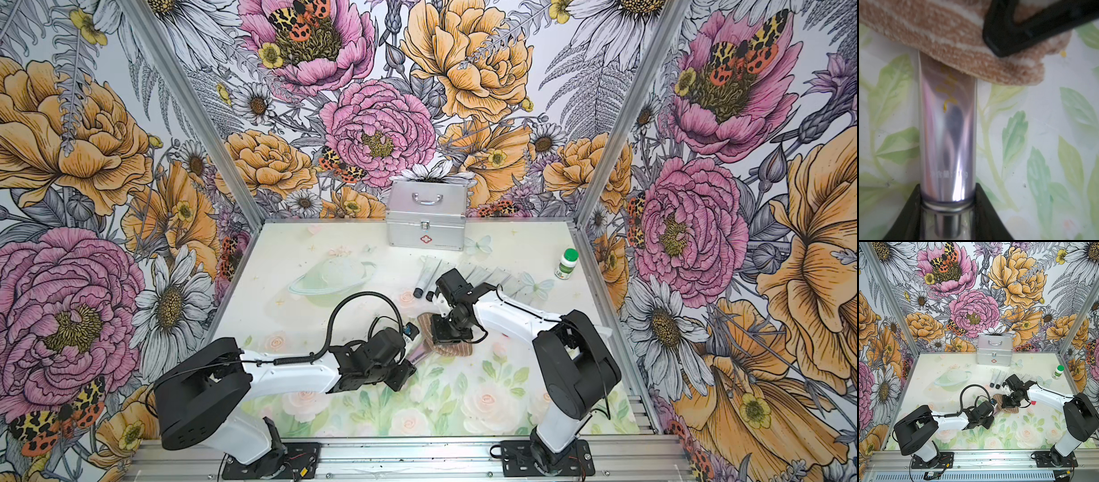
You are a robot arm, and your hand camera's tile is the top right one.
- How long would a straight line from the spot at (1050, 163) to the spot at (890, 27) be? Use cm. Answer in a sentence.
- The Euclidean distance from the spot at (1050, 163) to the spot at (890, 27) measures 15.2 centimeters.
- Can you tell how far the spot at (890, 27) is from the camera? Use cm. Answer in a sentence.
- The spot at (890, 27) lies at roughly 6.5 centimeters from the camera.
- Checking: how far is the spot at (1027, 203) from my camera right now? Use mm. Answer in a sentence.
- The spot at (1027, 203) has a depth from the camera of 120 millimeters.
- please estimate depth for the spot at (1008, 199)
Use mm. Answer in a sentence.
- Seen from the camera, the spot at (1008, 199) lies at a depth of 115 millimeters.
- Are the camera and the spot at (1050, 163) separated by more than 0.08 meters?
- yes
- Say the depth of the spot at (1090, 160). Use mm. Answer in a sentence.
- The spot at (1090, 160) sits 149 millimeters from the camera.
